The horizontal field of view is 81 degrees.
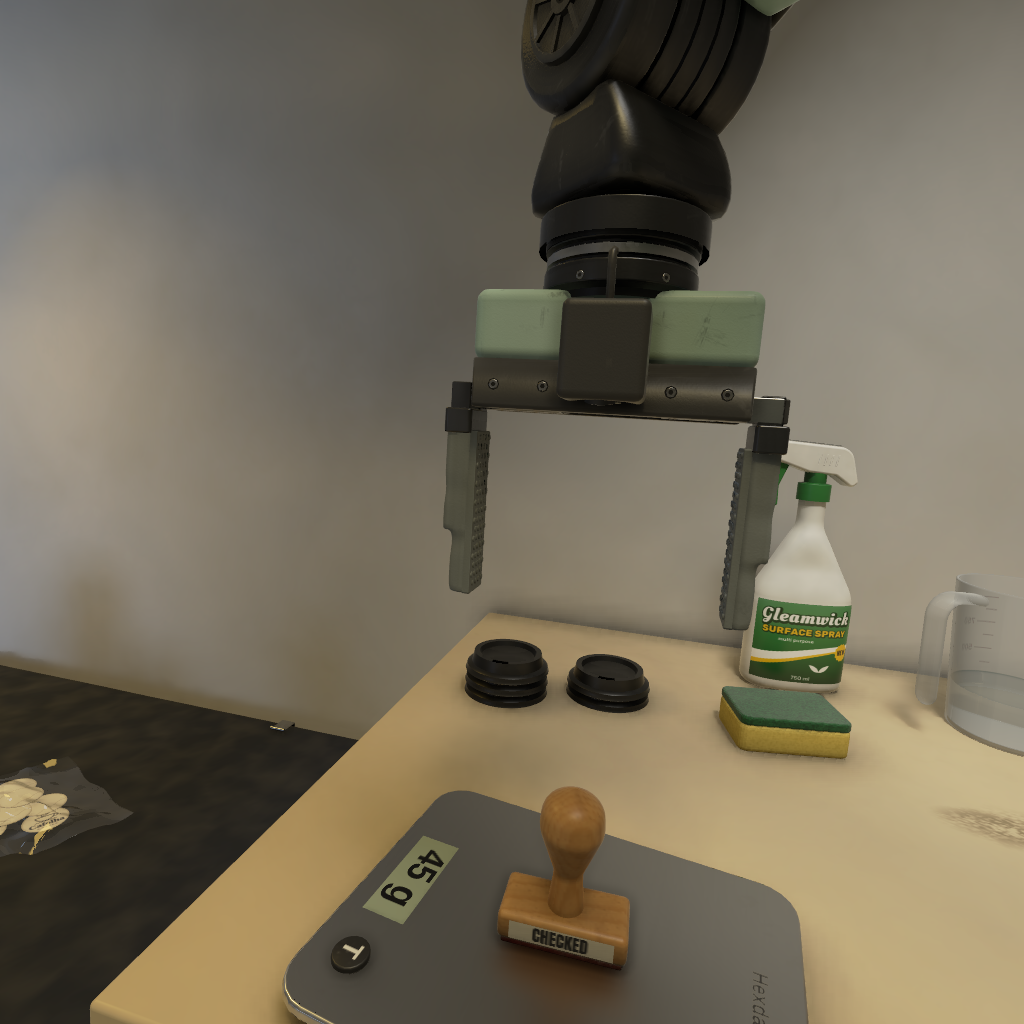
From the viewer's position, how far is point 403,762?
464 mm

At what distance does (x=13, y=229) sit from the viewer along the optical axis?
39.02 inches

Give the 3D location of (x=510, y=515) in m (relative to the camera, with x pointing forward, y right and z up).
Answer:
(0.833, -0.002, -0.005)

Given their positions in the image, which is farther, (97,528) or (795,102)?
(97,528)

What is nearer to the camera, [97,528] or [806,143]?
[806,143]

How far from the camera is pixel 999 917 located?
34.7cm

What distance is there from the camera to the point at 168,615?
100.6cm

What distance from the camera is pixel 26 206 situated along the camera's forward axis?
979 millimetres

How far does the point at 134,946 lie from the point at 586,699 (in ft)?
1.472

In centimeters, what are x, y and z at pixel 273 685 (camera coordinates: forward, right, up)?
(96.9, -38.9, -28.3)

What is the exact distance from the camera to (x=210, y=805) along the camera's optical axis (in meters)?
0.702

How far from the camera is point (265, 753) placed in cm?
81.7

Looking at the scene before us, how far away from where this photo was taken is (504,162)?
2.552 feet

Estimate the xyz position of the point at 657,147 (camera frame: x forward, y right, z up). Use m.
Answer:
(0.210, 0.052, 0.129)

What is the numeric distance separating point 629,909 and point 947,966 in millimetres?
176

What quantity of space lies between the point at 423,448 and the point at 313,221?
363 mm

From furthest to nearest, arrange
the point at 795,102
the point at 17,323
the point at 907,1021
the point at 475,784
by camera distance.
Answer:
the point at 17,323 → the point at 795,102 → the point at 475,784 → the point at 907,1021

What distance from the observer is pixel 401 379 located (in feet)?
2.788

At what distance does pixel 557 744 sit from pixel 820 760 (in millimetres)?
226

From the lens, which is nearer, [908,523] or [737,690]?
[737,690]

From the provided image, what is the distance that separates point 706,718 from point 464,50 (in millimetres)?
862

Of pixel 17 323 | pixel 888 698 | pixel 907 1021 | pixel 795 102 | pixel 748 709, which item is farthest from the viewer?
pixel 17 323

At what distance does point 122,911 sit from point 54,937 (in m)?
0.050
